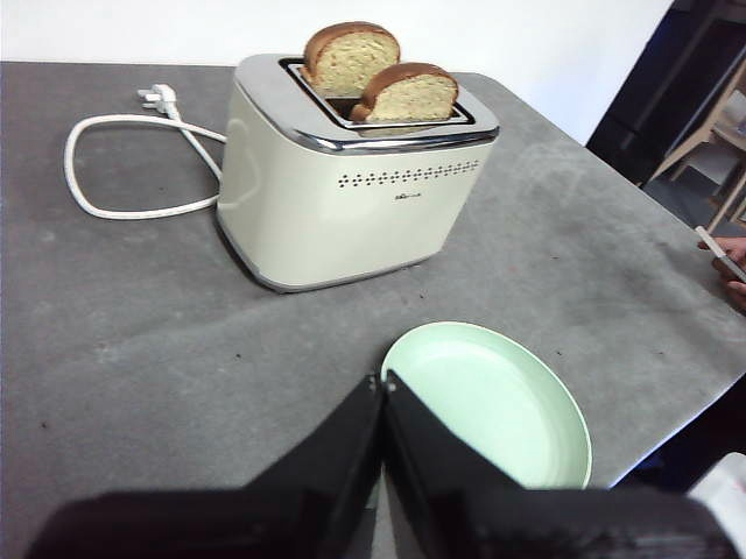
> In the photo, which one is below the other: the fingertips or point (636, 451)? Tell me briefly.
In the photo, point (636, 451) is below the fingertips.
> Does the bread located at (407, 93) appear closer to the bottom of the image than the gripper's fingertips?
No.
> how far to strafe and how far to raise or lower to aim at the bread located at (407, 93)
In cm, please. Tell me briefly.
Go 2.2 centimeters right and 6.3 centimeters up.
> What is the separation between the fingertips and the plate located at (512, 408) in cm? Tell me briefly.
Estimated at 40.1 centimeters.
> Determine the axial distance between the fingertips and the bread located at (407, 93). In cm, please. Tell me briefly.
Estimated 35.8 centimeters.
